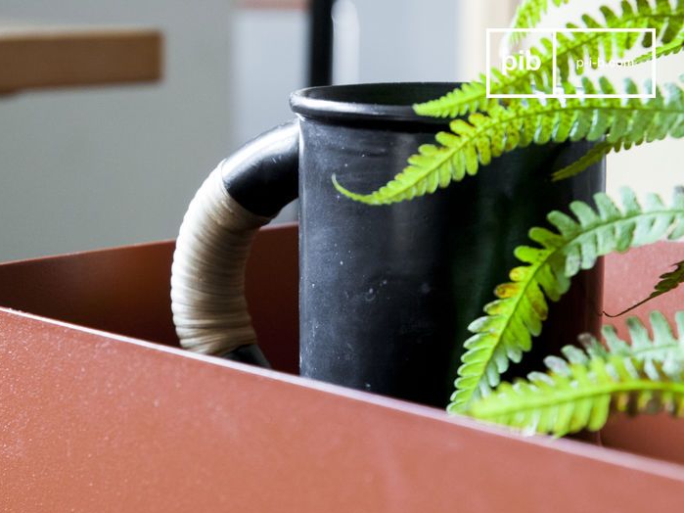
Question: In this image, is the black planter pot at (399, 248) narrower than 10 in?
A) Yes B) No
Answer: A)

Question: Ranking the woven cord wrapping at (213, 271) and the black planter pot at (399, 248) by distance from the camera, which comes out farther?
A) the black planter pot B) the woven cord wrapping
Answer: B)

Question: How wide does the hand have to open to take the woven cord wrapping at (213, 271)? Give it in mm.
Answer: 29 mm.

